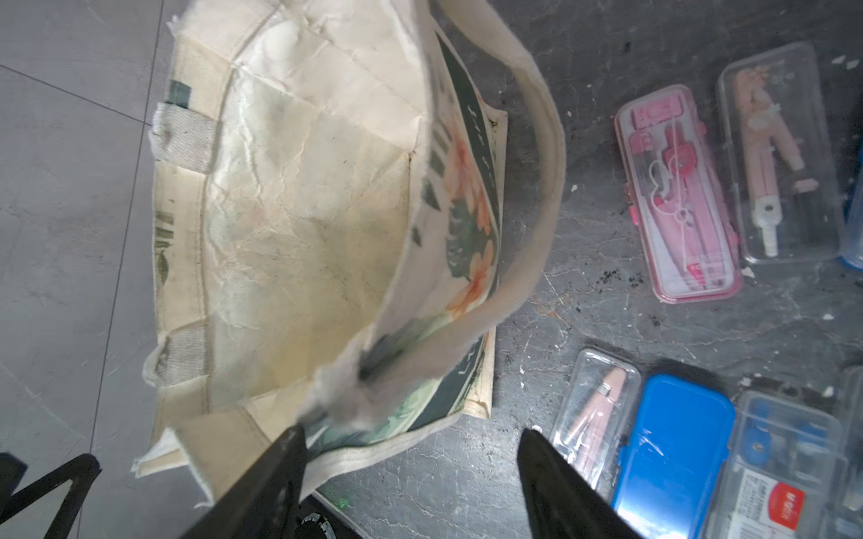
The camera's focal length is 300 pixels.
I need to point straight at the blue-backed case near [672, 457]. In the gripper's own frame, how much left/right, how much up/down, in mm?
188 to the right / 130 down
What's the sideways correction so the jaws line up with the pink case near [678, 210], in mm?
205 to the right
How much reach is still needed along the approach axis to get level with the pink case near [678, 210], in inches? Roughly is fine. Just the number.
7
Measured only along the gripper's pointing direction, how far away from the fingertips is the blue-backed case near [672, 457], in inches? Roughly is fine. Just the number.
3
